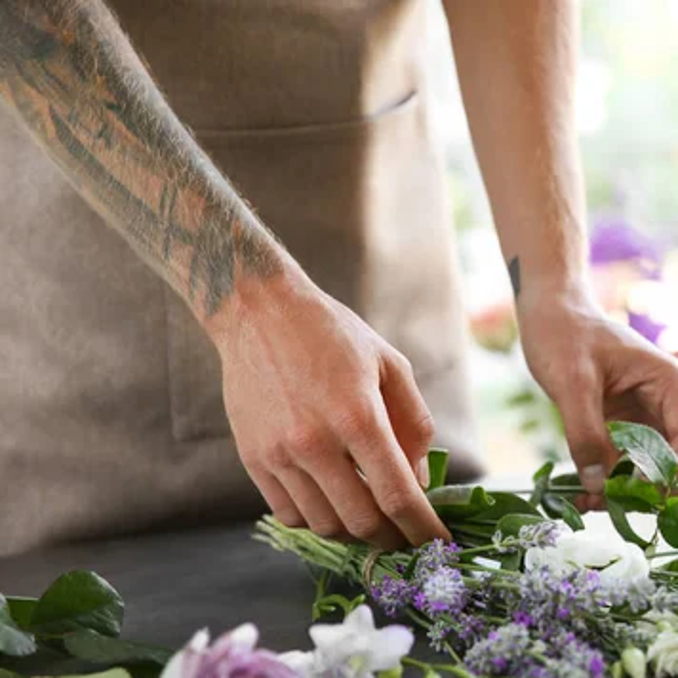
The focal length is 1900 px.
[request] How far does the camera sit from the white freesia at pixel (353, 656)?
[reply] The camera is 93.4 centimeters from the white freesia at pixel (353, 656).
